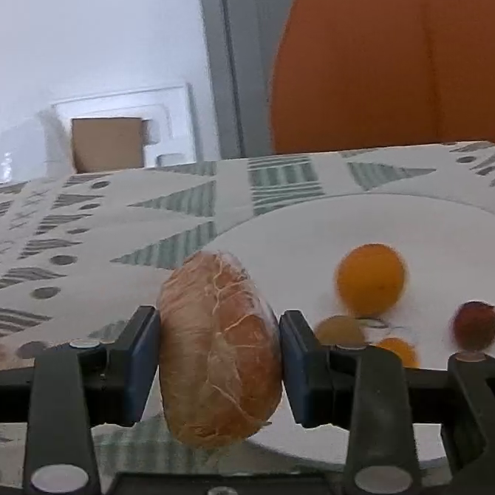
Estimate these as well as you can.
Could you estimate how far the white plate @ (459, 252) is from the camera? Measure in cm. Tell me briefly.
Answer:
The depth of the white plate @ (459, 252) is 29.3cm.
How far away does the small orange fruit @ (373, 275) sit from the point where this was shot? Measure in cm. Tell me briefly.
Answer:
Along the camera's viewing axis, the small orange fruit @ (373, 275) is 27.1cm out.
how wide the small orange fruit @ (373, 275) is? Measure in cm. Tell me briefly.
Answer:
The span of the small orange fruit @ (373, 275) from edge to edge is 3.7cm.
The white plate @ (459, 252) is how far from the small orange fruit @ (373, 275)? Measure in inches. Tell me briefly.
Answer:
From the small orange fruit @ (373, 275) to the white plate @ (459, 252) it is 2.4in.
